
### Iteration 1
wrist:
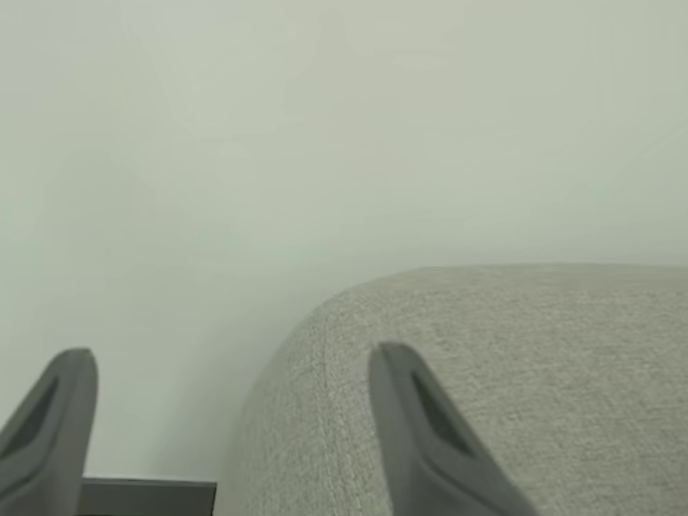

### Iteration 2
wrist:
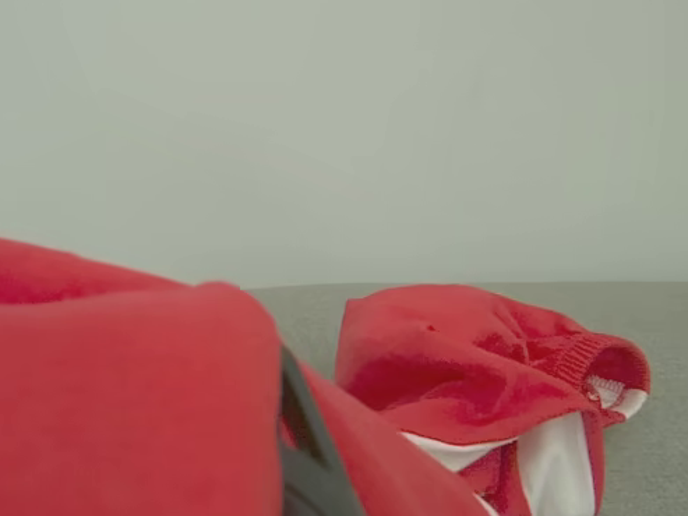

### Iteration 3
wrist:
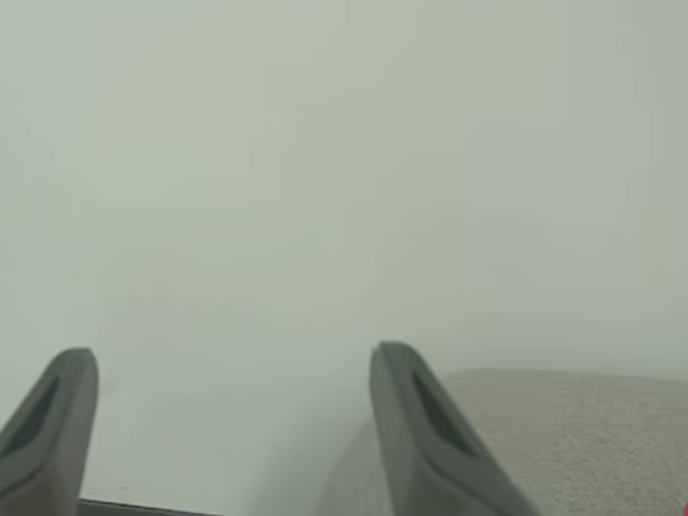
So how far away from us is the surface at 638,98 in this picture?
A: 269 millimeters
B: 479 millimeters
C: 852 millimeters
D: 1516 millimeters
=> B: 479 millimeters
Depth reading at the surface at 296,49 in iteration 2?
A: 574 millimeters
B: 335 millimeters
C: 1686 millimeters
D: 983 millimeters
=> A: 574 millimeters
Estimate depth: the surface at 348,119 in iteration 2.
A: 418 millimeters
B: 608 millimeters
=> B: 608 millimeters
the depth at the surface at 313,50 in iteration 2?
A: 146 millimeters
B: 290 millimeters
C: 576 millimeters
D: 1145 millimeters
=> C: 576 millimeters
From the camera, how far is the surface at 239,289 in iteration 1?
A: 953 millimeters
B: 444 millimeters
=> B: 444 millimeters
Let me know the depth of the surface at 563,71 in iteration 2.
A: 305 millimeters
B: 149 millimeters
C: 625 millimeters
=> C: 625 millimeters
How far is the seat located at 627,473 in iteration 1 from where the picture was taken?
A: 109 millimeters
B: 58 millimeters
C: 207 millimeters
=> C: 207 millimeters
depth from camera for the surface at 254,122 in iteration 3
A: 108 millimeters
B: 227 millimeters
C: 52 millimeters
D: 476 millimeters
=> D: 476 millimeters
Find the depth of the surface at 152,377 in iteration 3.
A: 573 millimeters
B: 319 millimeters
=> A: 573 millimeters
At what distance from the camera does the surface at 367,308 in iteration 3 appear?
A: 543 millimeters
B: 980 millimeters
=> A: 543 millimeters
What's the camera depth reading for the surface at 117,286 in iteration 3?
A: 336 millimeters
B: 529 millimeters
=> B: 529 millimeters
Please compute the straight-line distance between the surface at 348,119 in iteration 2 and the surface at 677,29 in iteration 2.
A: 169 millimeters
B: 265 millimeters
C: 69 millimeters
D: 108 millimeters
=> B: 265 millimeters
